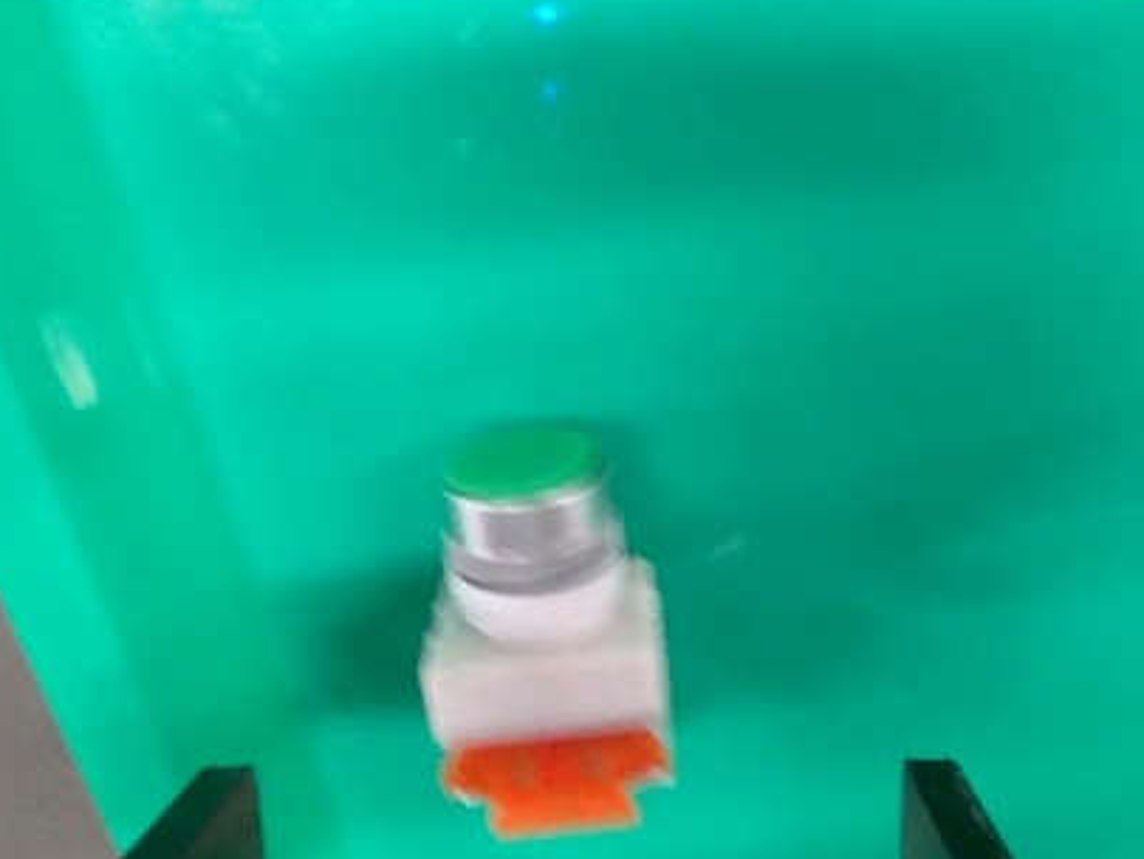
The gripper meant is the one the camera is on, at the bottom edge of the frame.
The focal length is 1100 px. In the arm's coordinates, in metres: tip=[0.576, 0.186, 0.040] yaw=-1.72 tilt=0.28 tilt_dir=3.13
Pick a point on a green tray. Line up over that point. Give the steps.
Green tray: at (995, 153)
Where the gripper would land: (588, 768)
Gap right in the picture: about 0.069 m
Gap up in the picture: about 0.093 m
Picture right, in the arm's axes = (cos(yaw), sin(yaw)) = (cos(-1.72), sin(-1.72)) = (-0.149, -0.989)
Picture up, in the arm's axes = (-sin(yaw), cos(yaw)) = (0.989, -0.149)
Move = gap right * picture right + gap up * picture up = 0.069 * (-0.149, -0.989) + 0.093 * (0.989, -0.149) = (0.082, -0.082) m
New position = tip + move = (0.576, 0.186) + (0.082, -0.082) = (0.658, 0.104) m
Length of the move = sqrt(0.082^2 + (-0.082)^2) = 0.116 m
Lined up already (within 0.02 m)? 0.116 >= 0.02, so no
